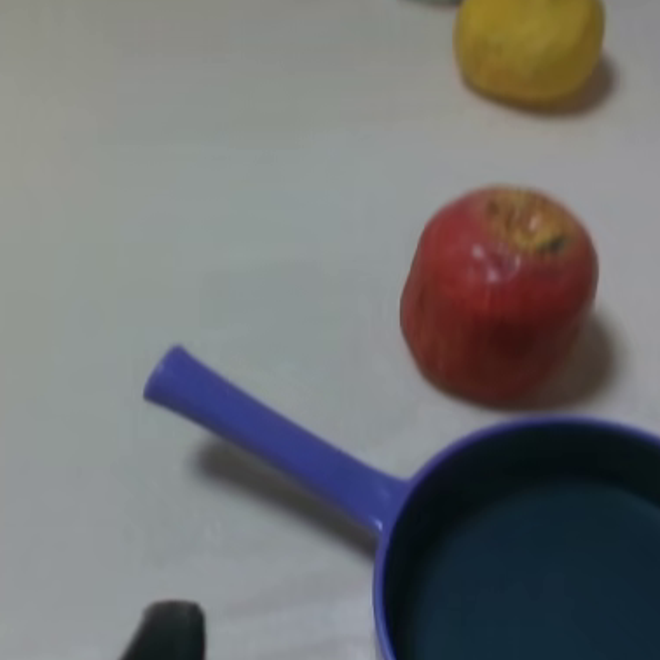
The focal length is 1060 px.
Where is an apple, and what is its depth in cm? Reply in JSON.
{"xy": [500, 297], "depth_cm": 38.3}
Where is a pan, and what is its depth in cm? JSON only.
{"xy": [578, 608], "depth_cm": 37.1}
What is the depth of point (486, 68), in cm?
52.0
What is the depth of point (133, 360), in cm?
44.3
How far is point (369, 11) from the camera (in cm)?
57.9
